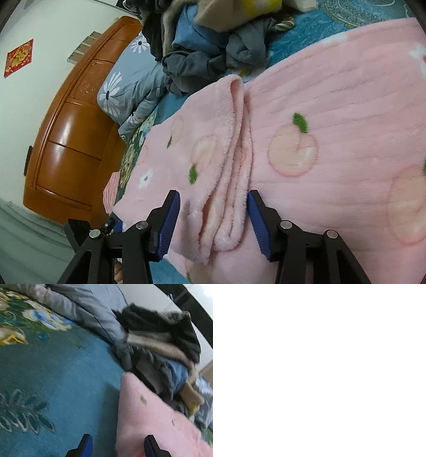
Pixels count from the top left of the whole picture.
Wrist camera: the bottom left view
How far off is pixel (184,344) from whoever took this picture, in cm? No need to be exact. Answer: 43 centimeters.
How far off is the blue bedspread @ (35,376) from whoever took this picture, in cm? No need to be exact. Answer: 19 centimeters.
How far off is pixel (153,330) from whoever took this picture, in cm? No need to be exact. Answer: 47 centimeters.
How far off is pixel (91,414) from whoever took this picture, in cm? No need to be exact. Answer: 20 centimeters.
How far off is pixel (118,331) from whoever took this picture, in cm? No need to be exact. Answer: 47 centimeters.
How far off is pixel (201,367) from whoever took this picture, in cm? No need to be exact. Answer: 180 centimeters.
